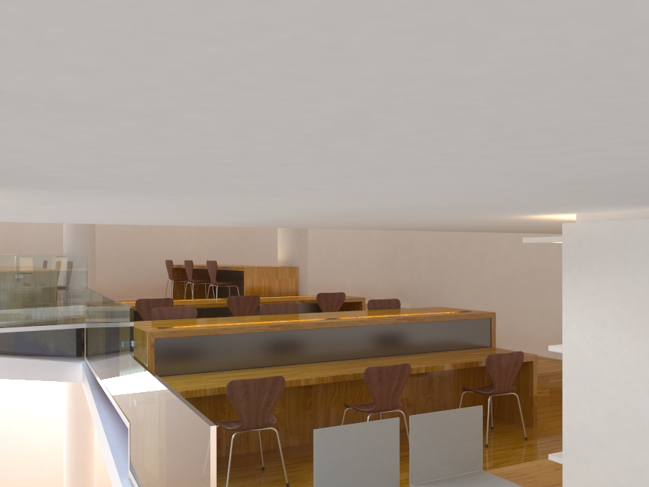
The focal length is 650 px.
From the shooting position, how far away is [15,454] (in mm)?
10072

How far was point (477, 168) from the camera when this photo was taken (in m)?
0.93

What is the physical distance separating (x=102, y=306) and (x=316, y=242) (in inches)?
250

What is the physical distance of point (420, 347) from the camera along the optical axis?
218 inches

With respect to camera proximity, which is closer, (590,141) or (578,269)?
(590,141)

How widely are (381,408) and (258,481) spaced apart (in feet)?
3.10

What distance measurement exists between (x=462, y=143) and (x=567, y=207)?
1058mm

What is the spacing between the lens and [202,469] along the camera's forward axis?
8.57 ft

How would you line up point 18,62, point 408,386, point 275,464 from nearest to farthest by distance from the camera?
point 18,62 → point 275,464 → point 408,386

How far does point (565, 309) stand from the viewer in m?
1.94

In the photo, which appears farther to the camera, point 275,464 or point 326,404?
point 326,404

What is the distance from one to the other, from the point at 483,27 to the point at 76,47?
0.77ft

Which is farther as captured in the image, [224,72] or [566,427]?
[566,427]

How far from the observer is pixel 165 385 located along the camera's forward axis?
10.9 feet

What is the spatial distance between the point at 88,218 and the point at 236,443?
2959mm

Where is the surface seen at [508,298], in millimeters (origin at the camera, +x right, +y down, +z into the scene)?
(2168, 646, 7731)

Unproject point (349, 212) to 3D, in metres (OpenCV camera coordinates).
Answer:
(0.07, -0.09, 1.87)

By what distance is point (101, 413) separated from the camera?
555 cm

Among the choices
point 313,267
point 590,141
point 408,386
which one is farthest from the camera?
point 313,267

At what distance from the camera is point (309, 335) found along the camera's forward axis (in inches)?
197

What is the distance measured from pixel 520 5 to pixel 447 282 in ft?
27.9

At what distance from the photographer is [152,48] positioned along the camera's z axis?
39 centimetres

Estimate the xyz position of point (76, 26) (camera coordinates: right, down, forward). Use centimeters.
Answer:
(-13, -12, 35)
